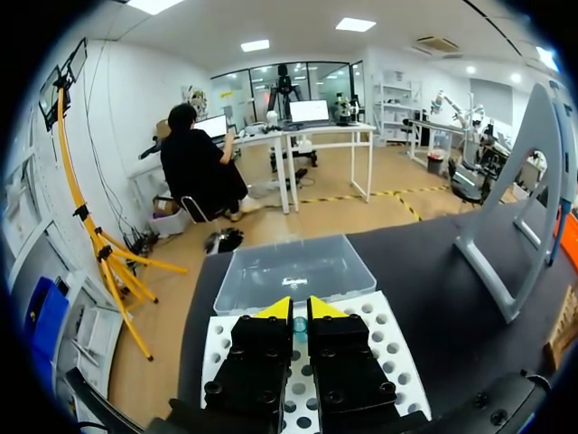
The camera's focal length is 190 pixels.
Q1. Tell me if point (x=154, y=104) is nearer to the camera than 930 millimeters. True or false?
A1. false

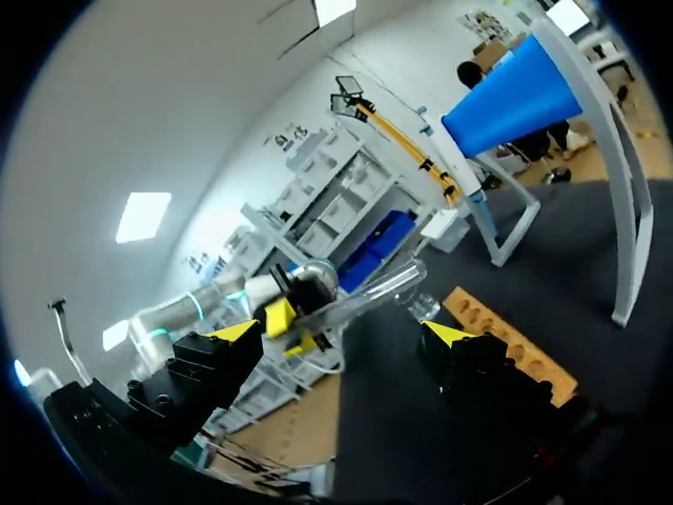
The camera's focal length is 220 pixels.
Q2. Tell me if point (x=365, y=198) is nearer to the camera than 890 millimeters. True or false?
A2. false

